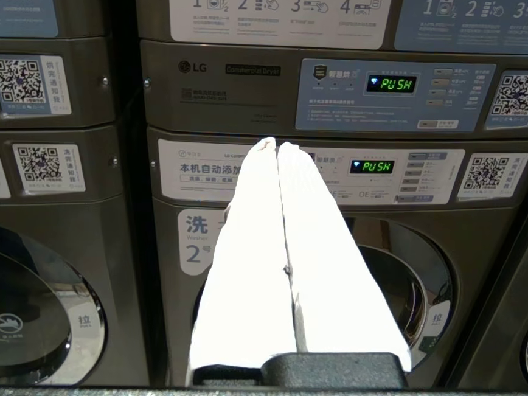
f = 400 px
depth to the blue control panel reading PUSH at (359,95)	22.5 in
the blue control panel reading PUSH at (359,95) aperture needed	4.0 in
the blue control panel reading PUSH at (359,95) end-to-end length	11.0 in
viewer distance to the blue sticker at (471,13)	20.6 in
